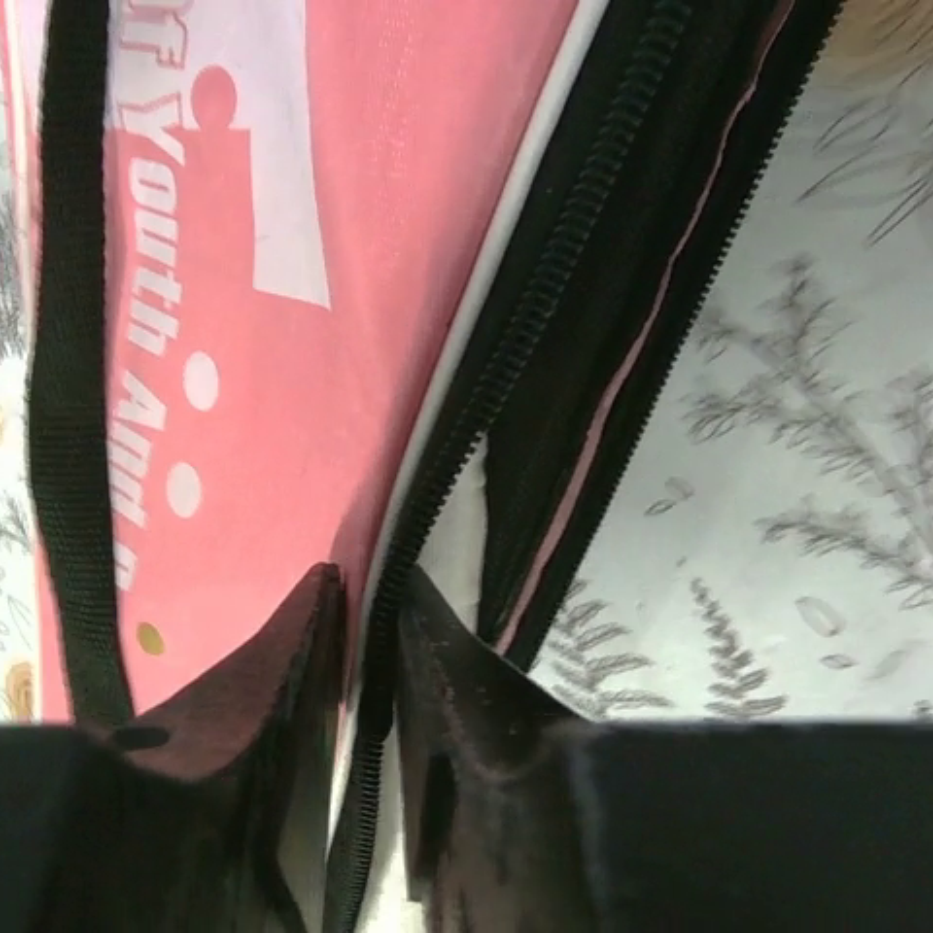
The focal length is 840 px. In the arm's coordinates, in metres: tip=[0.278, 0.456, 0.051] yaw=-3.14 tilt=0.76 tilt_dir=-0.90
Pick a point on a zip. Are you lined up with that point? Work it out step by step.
Zip: pixel (508, 335)
Going straight down, the gripper lands at: (467, 509)
Gap right in the image ~ 0.024 m
Gap up in the image ~ 0.045 m
Image right, in the arm's axes = (cos(yaw), sin(yaw)) = (cos(-3.14), sin(-3.14)) = (-1.000, -0.002)
Image up, in the arm's axes = (-sin(yaw), cos(yaw)) = (0.002, -1.000)
Move = gap right * image right + gap up * image up = 0.024 * (-1.000, -0.002) + 0.045 * (0.002, -1.000) = (-0.024, -0.045) m
Target = tip + move = (0.278, 0.456) + (-0.024, -0.045) = (0.254, 0.411) m
Length of the move = sqrt((-0.024)**2 + (-0.045)**2) = 0.051 m
Lined up (within 0.02 m)? 0.051 >= 0.02, so no
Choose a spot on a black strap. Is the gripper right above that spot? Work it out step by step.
Black strap: pixel (67, 360)
Going straight down, the gripper lands at: (467, 509)
Gap right in the image ~ -0.091 m
Gap up in the image ~ 0.030 m
Image right, in the arm's axes = (cos(yaw), sin(yaw)) = (cos(-3.14), sin(-3.14)) = (-1.000, -0.002)
Image up, in the arm's axes = (-sin(yaw), cos(yaw)) = (0.002, -1.000)
Move = gap right * image right + gap up * image up = -0.091 * (-1.000, -0.002) + 0.030 * (0.002, -1.000) = (0.091, -0.030) m
Target = tip + move = (0.278, 0.456) + (0.091, -0.030) = (0.369, 0.426) m
Length of the move = sqrt(0.091**2 + (-0.030)**2) = 0.096 m
Lined up (within 0.02 m)? 0.096 >= 0.02, so no
